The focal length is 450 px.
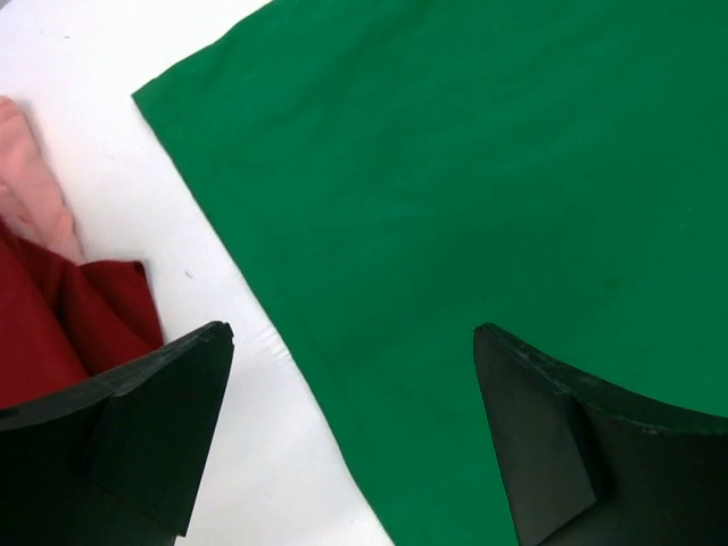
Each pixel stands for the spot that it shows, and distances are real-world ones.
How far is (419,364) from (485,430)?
5.8cm

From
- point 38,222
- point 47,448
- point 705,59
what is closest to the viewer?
point 47,448

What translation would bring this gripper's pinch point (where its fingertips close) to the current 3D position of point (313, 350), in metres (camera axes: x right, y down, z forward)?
(-0.030, 0.031, 0.145)

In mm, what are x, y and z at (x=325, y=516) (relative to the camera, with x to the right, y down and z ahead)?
(-28, 161, 299)

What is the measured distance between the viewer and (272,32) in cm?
29.0

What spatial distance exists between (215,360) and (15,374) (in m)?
0.208

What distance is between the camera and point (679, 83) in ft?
0.827

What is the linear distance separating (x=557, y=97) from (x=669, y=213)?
94mm

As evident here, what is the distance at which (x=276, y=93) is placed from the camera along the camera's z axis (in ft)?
0.957

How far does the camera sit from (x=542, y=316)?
0.269 meters

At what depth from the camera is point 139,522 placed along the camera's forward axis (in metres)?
0.092

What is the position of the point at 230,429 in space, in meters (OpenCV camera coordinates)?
(-0.095, 0.104, 0.308)

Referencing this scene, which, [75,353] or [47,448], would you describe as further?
[75,353]

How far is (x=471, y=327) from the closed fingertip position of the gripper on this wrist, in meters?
0.146

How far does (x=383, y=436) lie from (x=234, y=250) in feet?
0.518

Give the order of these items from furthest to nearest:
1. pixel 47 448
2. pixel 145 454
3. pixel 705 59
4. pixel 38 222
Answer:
pixel 38 222
pixel 705 59
pixel 145 454
pixel 47 448

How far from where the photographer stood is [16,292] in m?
0.259

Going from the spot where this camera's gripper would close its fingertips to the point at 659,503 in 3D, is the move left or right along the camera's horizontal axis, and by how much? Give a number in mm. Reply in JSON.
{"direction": "right", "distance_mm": 44}

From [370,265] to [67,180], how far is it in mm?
231

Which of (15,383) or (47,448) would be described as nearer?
(47,448)

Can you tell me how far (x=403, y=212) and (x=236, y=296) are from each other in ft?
0.415

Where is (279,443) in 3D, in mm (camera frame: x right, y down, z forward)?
(-60, 111, 302)

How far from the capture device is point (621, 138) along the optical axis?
0.847ft

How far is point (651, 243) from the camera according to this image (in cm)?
25.7

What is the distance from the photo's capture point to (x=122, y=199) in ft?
1.029

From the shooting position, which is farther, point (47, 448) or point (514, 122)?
point (514, 122)

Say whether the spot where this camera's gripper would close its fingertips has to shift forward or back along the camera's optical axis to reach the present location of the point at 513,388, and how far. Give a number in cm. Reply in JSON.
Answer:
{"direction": "back", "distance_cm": 4.1}
